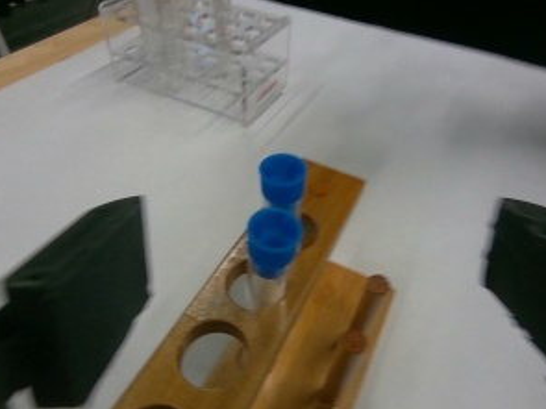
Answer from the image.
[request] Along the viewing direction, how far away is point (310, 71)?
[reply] 438 millimetres.
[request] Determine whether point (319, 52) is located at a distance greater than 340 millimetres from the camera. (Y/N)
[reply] Y.
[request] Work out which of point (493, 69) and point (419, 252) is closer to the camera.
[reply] Point (419, 252).
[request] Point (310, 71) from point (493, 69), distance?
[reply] 216 millimetres.
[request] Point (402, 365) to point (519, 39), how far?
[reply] 777 millimetres.
